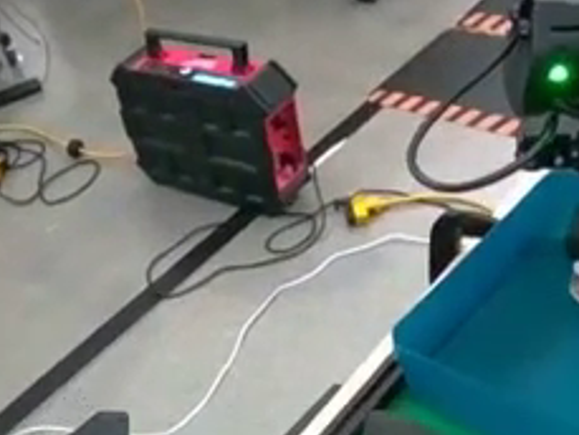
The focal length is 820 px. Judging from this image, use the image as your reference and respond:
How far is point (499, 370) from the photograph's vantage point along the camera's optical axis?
0.677 meters

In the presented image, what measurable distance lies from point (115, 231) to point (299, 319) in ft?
2.269

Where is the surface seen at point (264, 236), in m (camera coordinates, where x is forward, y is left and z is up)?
(2.236, 0.075, -0.054)

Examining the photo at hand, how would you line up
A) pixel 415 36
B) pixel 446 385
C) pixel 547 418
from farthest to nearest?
pixel 415 36
pixel 446 385
pixel 547 418

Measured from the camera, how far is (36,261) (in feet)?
7.568

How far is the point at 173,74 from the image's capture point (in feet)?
7.214

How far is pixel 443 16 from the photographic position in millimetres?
3083

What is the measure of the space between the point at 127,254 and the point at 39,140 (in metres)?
0.822

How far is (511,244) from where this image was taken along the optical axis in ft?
2.447

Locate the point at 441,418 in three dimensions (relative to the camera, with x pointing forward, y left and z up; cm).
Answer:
(64.1, -11.5, -15.6)

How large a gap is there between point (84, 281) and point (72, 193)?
1.486ft

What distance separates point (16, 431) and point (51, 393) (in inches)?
5.00

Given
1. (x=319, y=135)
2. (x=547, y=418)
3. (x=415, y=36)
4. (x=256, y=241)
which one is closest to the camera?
(x=547, y=418)

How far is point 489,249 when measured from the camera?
718mm

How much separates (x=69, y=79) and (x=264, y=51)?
772 millimetres

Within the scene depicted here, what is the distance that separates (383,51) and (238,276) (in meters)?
1.166

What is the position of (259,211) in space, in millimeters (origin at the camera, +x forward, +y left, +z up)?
(2328, 92, 14)

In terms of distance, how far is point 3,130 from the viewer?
296.4 cm

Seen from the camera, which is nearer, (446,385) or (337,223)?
(446,385)

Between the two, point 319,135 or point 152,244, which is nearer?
point 152,244

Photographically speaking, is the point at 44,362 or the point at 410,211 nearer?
the point at 44,362

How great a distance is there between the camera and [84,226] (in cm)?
240.7

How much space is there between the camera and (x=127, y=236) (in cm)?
232.8
